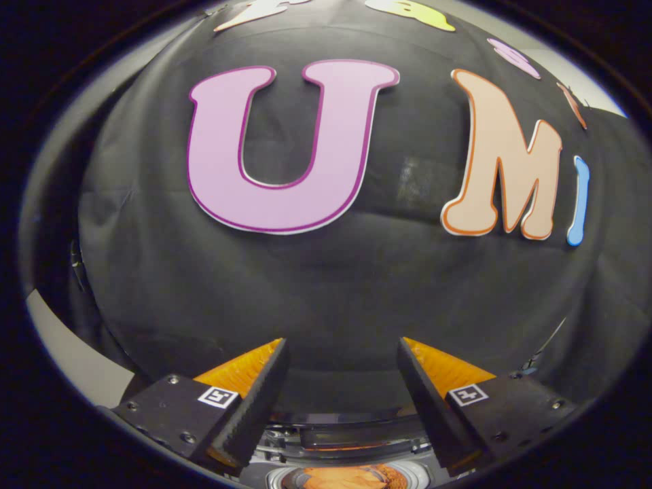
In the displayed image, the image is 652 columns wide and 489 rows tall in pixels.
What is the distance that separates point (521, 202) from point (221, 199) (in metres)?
0.467

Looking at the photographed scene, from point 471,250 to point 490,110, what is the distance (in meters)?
0.257

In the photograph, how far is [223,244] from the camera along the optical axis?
31.9 centimetres

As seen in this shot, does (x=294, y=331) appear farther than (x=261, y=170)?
Yes

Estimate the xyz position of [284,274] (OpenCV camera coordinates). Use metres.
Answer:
(-0.061, 0.049, 0.324)

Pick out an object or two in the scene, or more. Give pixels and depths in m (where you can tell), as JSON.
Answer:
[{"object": "black cloth wall", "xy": [343, 285], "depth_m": 0.322}, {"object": "washing machine", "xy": [343, 451]}]

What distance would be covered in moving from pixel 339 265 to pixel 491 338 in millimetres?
420

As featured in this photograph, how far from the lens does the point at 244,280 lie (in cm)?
33.2

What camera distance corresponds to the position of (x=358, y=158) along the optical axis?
254 millimetres

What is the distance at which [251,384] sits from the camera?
0.278 feet

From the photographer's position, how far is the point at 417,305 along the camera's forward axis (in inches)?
12.90

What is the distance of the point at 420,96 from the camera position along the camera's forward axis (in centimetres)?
21.5

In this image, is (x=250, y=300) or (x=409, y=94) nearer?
(x=409, y=94)

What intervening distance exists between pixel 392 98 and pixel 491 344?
606 mm

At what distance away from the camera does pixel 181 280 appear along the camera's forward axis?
1.115 feet

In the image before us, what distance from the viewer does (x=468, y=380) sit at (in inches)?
2.81

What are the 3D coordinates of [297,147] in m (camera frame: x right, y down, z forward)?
(-0.040, -0.147, 0.267)

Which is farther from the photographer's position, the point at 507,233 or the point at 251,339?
the point at 251,339
